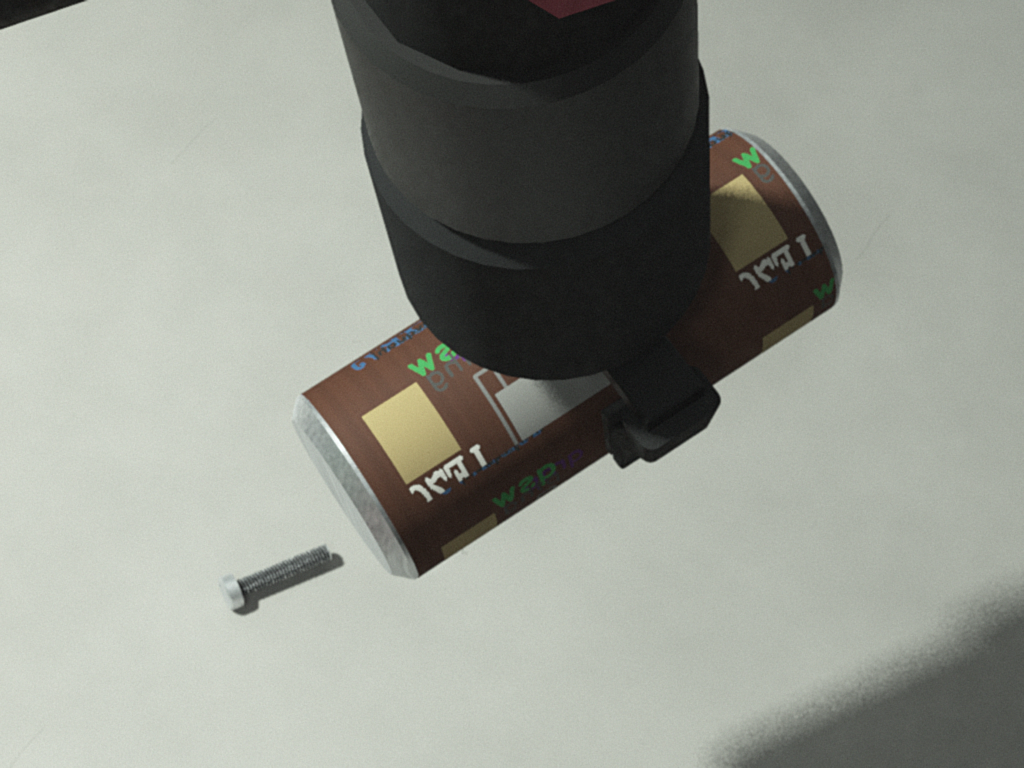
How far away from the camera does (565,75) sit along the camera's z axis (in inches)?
15.62

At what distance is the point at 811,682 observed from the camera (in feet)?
2.430

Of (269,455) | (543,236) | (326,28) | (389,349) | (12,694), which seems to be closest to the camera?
(543,236)

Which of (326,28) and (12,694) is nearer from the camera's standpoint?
(12,694)

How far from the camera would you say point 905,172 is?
86.5 centimetres

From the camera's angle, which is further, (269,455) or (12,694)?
(269,455)

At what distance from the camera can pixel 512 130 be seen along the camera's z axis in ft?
1.330

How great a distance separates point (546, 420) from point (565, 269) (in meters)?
0.098

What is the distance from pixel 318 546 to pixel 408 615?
0.037 meters

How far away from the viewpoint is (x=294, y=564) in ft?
2.448

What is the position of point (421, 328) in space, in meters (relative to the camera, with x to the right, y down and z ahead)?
(-0.022, -0.013, 0.556)

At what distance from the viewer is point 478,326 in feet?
1.583

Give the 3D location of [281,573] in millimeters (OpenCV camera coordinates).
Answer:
(-74, 61, 744)

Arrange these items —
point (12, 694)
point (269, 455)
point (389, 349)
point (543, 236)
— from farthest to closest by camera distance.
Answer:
point (269, 455) > point (12, 694) > point (389, 349) > point (543, 236)

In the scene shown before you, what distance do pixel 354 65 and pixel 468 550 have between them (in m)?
0.361

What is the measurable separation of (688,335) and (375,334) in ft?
0.894

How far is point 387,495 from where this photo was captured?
537mm

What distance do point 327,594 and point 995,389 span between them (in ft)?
0.810

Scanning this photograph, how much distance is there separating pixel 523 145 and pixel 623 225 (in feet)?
0.152

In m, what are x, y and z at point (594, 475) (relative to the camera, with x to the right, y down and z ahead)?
(0.028, 0.031, 0.781)

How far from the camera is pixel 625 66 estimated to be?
15.73 inches

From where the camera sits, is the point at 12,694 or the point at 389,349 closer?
the point at 389,349

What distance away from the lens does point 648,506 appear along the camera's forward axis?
0.775 meters
